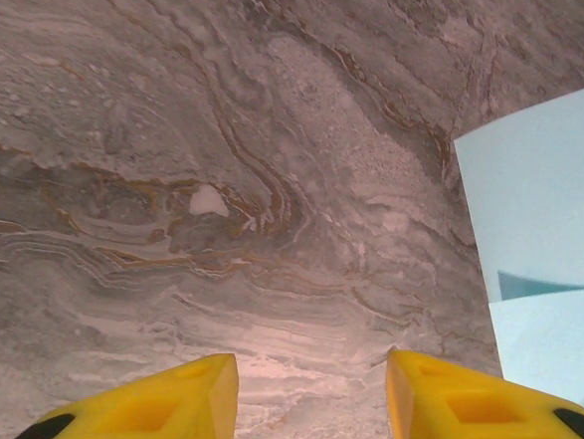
the spot at (511,192) depth (from camera) - 22.7 centimetres
the spot at (456,371) depth (from camera) - 7.6 centimetres
the spot at (352,405) depth (from camera) - 23.4 centimetres
the spot at (448,382) depth (from camera) - 7.1 centimetres
the spot at (328,373) depth (from camera) - 23.1 centimetres
the spot at (230,220) depth (from camera) - 22.3 centimetres
estimated depth of the spot at (543,64) - 41.1 centimetres
